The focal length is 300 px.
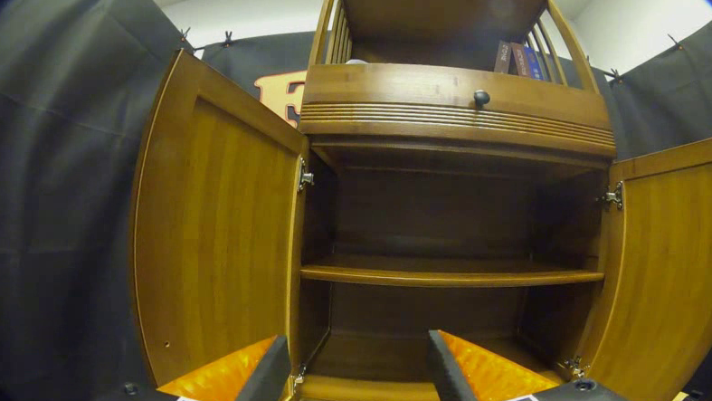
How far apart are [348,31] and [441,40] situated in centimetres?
30.2

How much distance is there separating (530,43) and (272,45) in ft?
3.214

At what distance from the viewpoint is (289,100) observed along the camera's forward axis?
962 mm

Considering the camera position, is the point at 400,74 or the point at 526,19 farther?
the point at 526,19

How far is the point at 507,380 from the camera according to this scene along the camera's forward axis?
7.7cm

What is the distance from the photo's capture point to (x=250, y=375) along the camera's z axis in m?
0.092

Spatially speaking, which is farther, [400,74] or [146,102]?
[146,102]

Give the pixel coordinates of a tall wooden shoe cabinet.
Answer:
[452, 176]

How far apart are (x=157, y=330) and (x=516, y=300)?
2.806ft

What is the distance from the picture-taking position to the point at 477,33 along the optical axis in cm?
70.2

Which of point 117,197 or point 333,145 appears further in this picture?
point 117,197

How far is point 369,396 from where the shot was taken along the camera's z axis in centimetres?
41.2

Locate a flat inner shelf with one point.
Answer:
[448, 272]

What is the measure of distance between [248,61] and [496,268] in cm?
121.5

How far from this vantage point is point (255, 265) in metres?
0.327

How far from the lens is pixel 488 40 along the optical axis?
28.27 inches

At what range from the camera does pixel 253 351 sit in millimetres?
116

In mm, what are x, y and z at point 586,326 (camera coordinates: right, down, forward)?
(440, 267, 367)

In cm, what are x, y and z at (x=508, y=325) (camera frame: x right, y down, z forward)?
(45.9, 42.1, 70.4)
